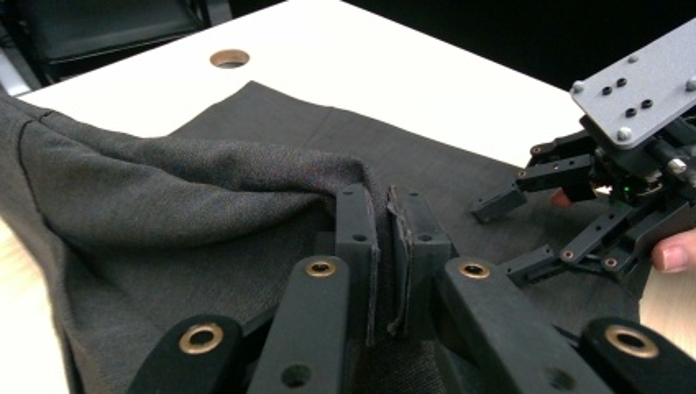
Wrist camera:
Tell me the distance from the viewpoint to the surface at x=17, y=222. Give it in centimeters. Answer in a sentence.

The surface at x=17, y=222 sits about 24.4 cm away.

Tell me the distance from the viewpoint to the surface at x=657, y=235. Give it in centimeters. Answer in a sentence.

The surface at x=657, y=235 sits about 19.8 cm away.

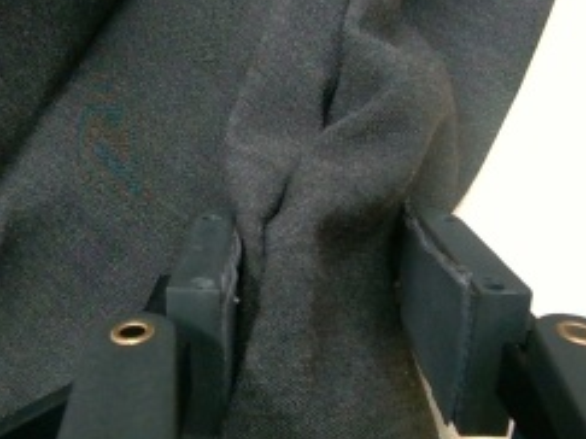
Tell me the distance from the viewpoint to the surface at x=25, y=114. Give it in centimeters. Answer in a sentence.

The surface at x=25, y=114 sits about 13.6 cm away.

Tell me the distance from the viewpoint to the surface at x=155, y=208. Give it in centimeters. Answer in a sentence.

The surface at x=155, y=208 sits about 12.7 cm away.

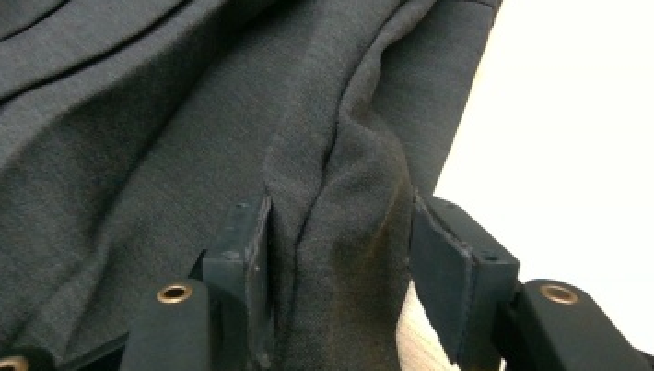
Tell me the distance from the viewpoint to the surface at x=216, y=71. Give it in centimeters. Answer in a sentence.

The surface at x=216, y=71 sits about 17.6 cm away.

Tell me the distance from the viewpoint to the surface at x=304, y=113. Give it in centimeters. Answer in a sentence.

The surface at x=304, y=113 sits about 13.5 cm away.

